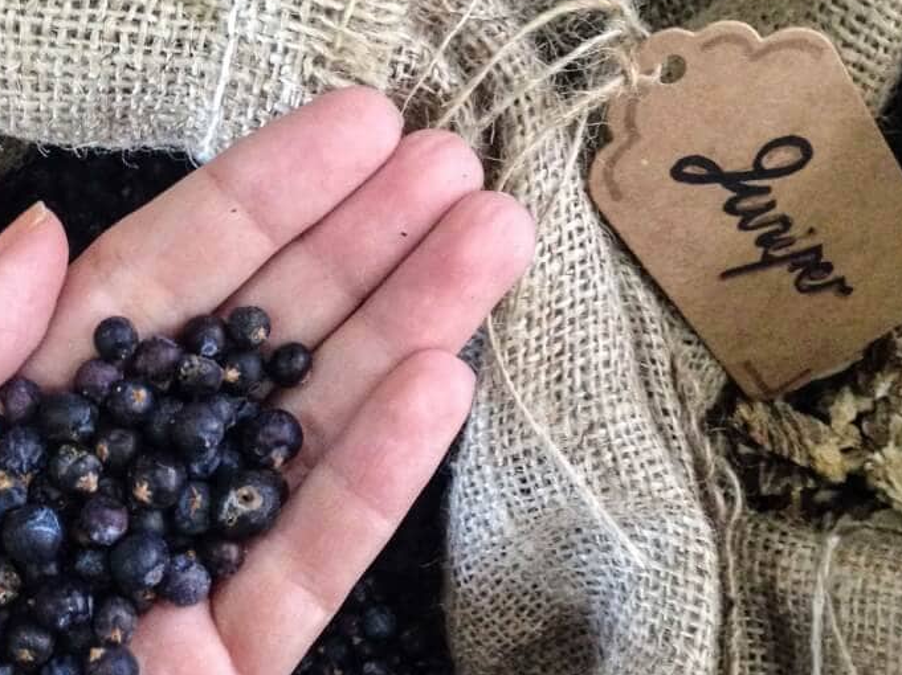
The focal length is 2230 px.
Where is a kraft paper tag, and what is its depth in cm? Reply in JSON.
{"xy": [767, 203], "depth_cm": 38.5}
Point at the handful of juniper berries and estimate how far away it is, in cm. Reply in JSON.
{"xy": [103, 522], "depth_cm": 35.6}
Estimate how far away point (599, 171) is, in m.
0.381
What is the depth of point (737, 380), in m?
0.409
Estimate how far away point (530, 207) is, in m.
0.377
